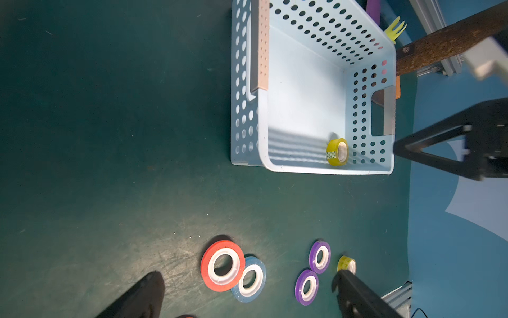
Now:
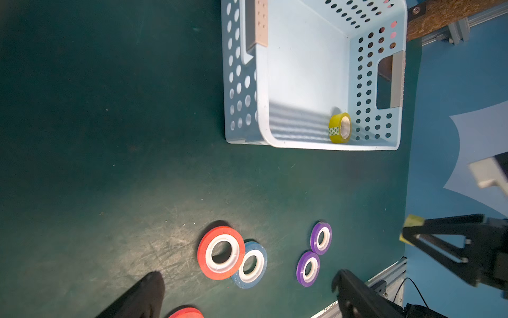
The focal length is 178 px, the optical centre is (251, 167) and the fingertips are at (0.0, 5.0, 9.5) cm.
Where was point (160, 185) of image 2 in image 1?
[172, 200]
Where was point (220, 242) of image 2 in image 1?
[222, 255]
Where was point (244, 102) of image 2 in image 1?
[248, 132]
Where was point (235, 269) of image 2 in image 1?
[235, 282]
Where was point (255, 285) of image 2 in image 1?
[254, 299]
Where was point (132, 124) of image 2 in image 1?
[152, 148]
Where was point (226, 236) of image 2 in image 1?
[228, 250]
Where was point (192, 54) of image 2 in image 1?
[205, 89]
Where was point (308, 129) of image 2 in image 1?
[307, 153]
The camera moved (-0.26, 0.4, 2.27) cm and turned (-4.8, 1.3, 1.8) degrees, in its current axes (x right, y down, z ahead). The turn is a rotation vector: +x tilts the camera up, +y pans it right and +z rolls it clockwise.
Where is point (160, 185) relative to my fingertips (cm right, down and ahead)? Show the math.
In image 1: (172, 200)
Lens distortion: small
With the camera's turn undone = (172, 200) rotated by (4.8, -1.3, -1.8) degrees = (169, 188)
Parallax in x = 169 - 160 = 9 px, too small to triangulate
Depth by eye ≈ 16.7 cm
Right of the camera = (x - centre x) × depth / focal length = (160 - 251) × 16.7 / 178 = -8.5 cm
Down from the camera = (y - centre y) × depth / focal length = (185 - 167) × 16.7 / 178 = 1.7 cm
Offset = (right, down, depth) - fingertips = (-8.5, 1.7, 16.7) - (0.0, 5.0, 9.5) = (-8.5, -3.3, 7.2) cm
Would closing now pinch that exact spot? no
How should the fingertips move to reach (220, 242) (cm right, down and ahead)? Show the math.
In image 1: (222, 255)
Lens distortion: small
With the camera's turn undone = (222, 255) rotated by (4.8, -1.3, -1.8) degrees = (221, 238)
Parallax in y = 238 - 242 = -4 px, too small to triangulate
Depth by eye ≈ 20.5 cm
Right of the camera ≈ -3.6 cm
Down from the camera ≈ 8.1 cm
Offset = (right, down, depth) - fingertips = (-3.6, 8.1, 20.5) - (0.0, 5.0, 9.5) = (-3.6, 3.1, 11.0) cm
Would closing now pinch that exact spot? no
